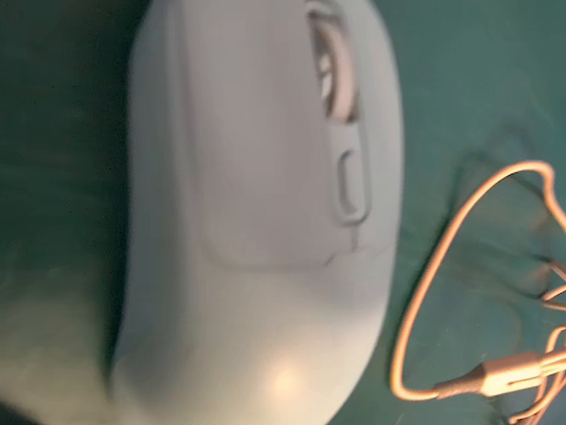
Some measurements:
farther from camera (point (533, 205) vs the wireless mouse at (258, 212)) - Point (533, 205)
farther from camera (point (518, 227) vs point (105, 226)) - Point (518, 227)
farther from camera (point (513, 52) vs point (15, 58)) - Point (513, 52)
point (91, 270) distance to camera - 9.3 cm
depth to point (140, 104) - 8.6 cm
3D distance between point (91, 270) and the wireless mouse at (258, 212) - 3.7 cm
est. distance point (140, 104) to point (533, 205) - 21.4 cm
